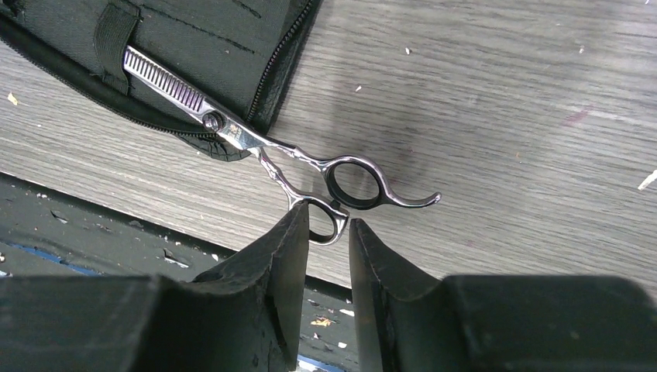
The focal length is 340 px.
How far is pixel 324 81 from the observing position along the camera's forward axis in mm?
140

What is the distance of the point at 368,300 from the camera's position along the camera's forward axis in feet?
0.233

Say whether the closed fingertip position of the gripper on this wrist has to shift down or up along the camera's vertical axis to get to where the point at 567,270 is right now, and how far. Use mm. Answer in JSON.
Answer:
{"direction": "down", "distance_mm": 19}

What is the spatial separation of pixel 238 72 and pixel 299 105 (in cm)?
2.9

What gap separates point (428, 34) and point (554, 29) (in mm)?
40

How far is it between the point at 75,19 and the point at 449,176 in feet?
0.611

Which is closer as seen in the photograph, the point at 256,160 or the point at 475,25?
the point at 475,25

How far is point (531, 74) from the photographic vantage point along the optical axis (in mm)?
117

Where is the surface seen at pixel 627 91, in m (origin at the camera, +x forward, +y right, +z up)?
(0.111, 0.099, 0.032)

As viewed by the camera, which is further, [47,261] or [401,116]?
[47,261]

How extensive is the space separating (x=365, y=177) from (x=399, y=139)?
2.3 cm

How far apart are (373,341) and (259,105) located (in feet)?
0.368

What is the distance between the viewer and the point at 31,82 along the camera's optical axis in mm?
192

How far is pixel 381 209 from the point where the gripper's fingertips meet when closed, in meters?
0.029

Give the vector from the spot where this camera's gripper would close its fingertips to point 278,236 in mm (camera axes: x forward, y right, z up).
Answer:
(-34, -15, 0)

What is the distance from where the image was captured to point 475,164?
136mm

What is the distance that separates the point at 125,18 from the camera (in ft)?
0.486

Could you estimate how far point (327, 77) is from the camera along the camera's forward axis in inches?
5.47

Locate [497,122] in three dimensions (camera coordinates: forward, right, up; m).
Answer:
(0.127, 0.064, 0.025)

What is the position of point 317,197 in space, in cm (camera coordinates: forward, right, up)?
(16.2, -0.6, -0.5)

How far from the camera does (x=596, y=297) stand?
0.109ft

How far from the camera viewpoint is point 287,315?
100mm

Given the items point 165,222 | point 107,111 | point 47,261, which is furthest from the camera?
point 47,261

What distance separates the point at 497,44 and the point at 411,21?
3.1cm

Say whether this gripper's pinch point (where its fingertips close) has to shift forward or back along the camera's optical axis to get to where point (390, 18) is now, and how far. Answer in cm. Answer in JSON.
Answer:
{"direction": "back", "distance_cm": 2.7}

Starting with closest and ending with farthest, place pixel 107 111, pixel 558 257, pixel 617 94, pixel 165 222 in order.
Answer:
pixel 617 94 → pixel 558 257 → pixel 107 111 → pixel 165 222

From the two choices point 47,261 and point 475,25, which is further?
point 47,261
